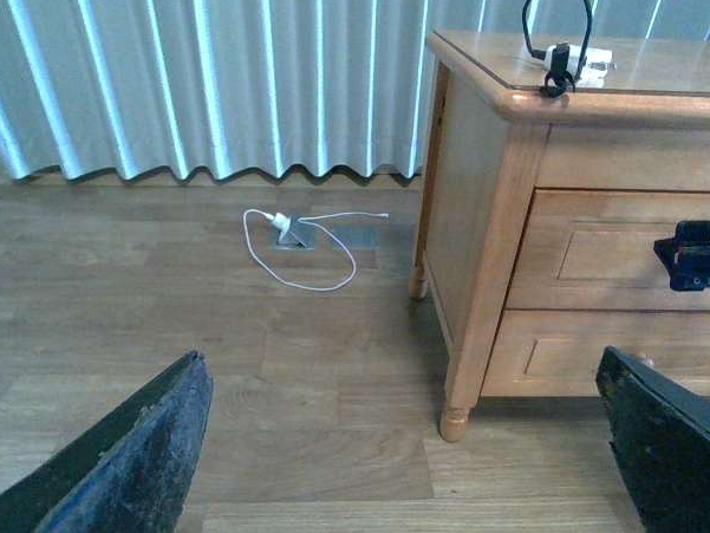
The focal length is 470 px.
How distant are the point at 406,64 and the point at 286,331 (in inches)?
35.06

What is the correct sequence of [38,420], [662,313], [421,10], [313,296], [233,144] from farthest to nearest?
[233,144]
[421,10]
[313,296]
[38,420]
[662,313]

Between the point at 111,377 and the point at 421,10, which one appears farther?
the point at 421,10

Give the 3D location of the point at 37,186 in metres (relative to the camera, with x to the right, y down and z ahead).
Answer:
(-1.013, -0.256, 1.487)

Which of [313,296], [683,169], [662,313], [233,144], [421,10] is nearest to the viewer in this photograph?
[683,169]

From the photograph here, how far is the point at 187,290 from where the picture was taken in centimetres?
103.4

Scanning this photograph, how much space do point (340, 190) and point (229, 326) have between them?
0.73 metres

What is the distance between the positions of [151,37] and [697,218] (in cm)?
131.0

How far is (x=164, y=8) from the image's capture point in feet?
4.05

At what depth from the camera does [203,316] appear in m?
0.96

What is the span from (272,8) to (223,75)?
0.751ft

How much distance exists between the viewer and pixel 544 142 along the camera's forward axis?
0.44 metres

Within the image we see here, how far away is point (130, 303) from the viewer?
990 millimetres

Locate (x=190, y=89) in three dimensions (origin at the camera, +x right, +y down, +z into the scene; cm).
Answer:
(-47.4, -51.1, 136.0)

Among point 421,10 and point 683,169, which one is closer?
point 683,169

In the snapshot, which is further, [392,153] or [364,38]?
[392,153]

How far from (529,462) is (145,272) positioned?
0.89 metres

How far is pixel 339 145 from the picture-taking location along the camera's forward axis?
1.51 m

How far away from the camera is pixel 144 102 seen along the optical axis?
4.501 feet

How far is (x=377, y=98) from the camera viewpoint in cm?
143.1

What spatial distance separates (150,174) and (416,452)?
128.3 centimetres

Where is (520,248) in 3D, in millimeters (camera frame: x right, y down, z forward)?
(178, -19, 509)

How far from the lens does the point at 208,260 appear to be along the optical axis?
44.90 inches
